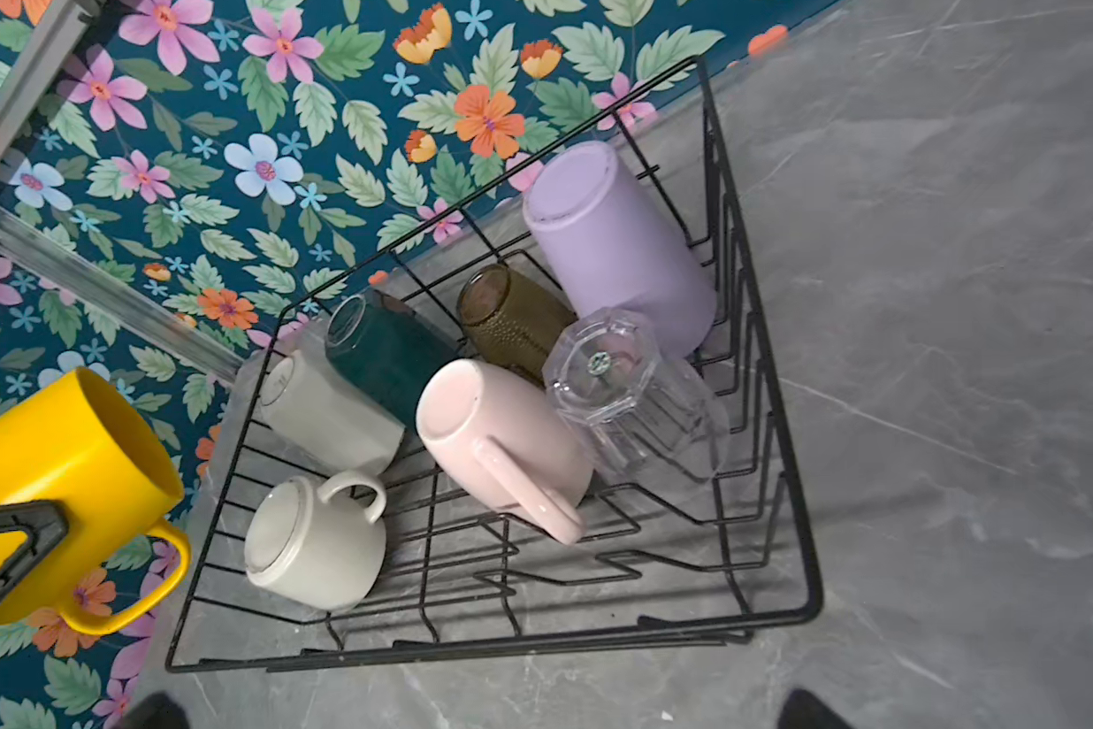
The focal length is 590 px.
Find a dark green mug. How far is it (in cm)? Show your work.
Position in the image: (390, 352)
Opposite edges: (358, 388), (414, 315)
Apparent size = √((414 − 358)² + (388 − 315)²) = 92 px
Physical size ≈ 7.0 cm
Distance = focal length × physical size / apparent size = 590 × 7.0 / 92 = 44.9 cm
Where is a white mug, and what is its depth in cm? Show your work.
Position in the image: (313, 537)
Opposite edges: (245, 540), (385, 540)
Apparent size = 385 − 245 = 140 px
Physical size ≈ 10.8 cm
Distance = focal length × physical size / apparent size = 590 × 10.8 / 140 = 45.5 cm
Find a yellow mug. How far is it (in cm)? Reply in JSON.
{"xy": [72, 448], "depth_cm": 27.2}
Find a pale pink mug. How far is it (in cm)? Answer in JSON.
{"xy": [496, 437], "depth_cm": 33.8}
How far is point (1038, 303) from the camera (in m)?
0.300
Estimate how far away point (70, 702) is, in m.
0.715
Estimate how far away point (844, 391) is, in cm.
34.0
